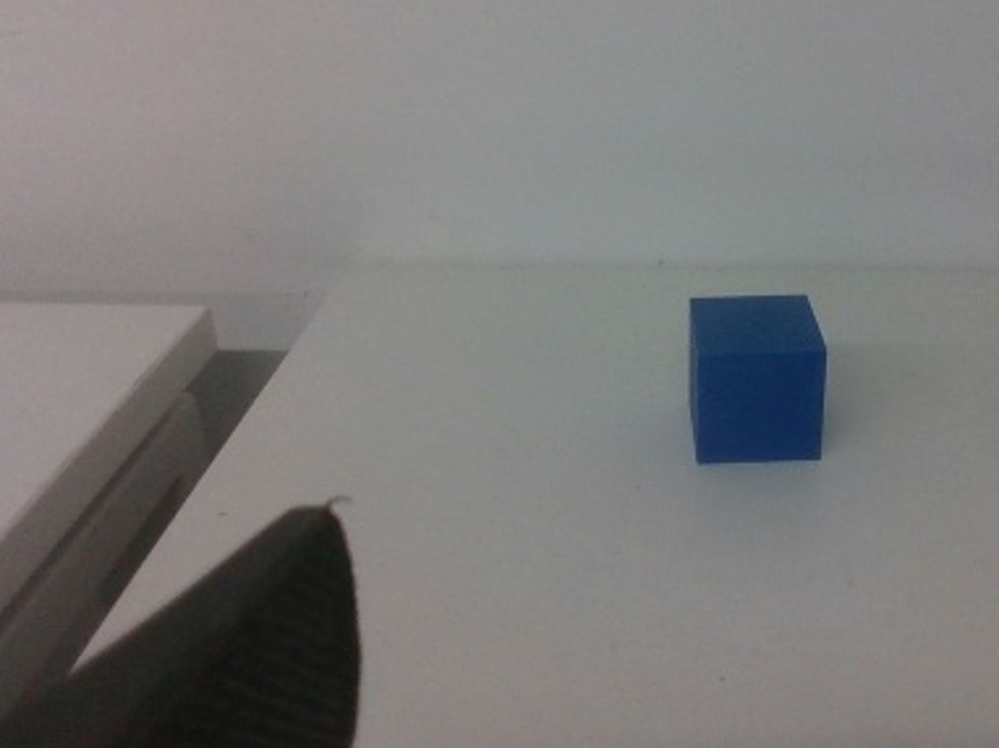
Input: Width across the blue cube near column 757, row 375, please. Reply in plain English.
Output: 5.0 cm wide.
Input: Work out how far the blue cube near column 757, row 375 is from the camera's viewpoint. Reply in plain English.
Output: The blue cube near column 757, row 375 sits about 44.3 cm away.
